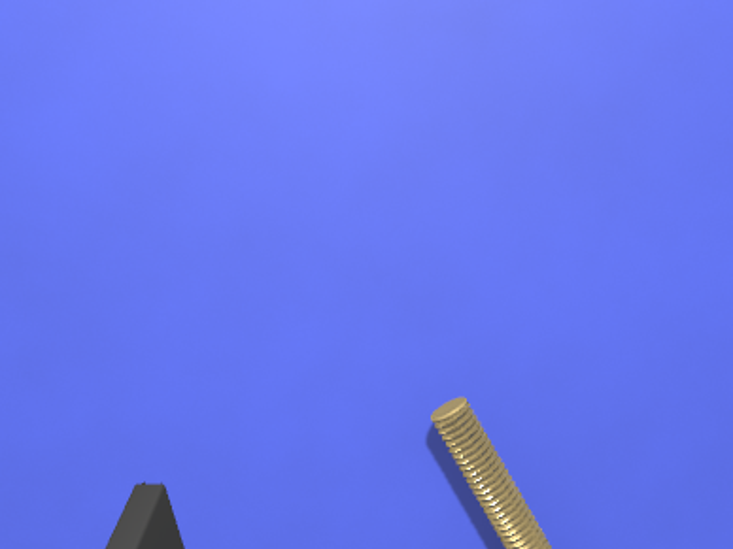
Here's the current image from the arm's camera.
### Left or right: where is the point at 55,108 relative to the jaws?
From what I can see, left.

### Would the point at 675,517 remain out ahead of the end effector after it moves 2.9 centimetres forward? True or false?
True.

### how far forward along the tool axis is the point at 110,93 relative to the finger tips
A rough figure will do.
Approx. 10 centimetres.

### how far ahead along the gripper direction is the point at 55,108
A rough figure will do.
Estimated 10 centimetres.

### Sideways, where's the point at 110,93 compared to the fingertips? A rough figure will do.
10 centimetres to the left, roughly.

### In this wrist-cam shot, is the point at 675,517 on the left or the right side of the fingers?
right

